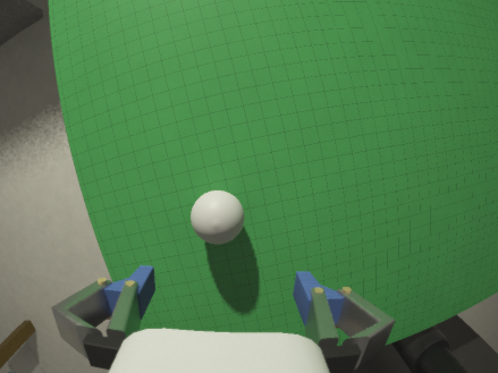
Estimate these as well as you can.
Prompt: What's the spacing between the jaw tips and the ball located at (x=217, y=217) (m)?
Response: 0.12 m

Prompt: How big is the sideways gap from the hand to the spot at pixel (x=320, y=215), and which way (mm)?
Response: 111 mm to the right

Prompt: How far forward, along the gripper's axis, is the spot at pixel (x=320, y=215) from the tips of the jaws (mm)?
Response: 173 mm

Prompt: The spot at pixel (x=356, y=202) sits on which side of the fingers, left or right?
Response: Right

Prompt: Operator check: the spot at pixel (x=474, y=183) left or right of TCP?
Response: Right

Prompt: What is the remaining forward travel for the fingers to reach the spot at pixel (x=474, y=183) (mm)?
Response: 172 mm

